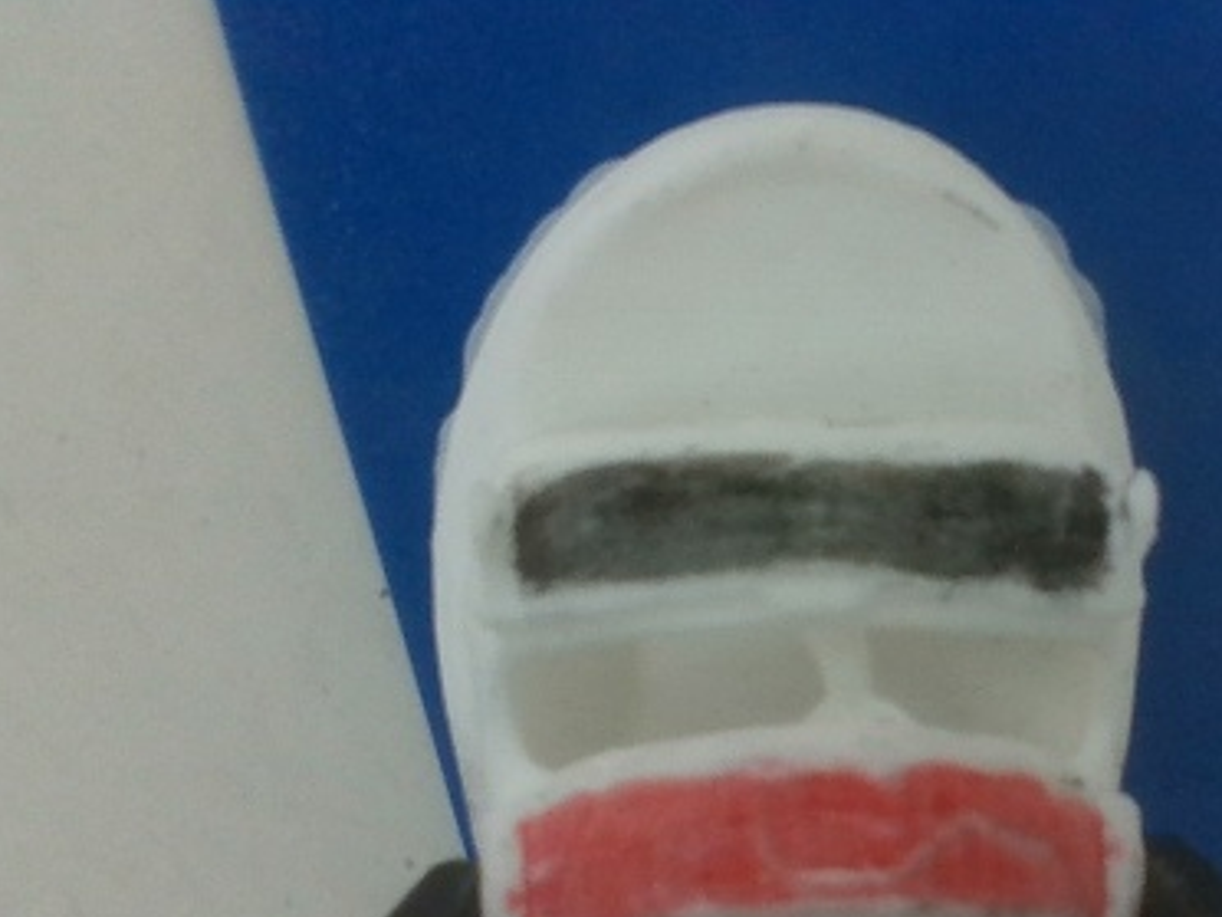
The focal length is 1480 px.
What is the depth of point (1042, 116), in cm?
13.5
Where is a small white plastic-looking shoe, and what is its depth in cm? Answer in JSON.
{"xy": [796, 514], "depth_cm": 9.2}
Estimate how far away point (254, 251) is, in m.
0.141
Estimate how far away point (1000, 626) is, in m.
0.095
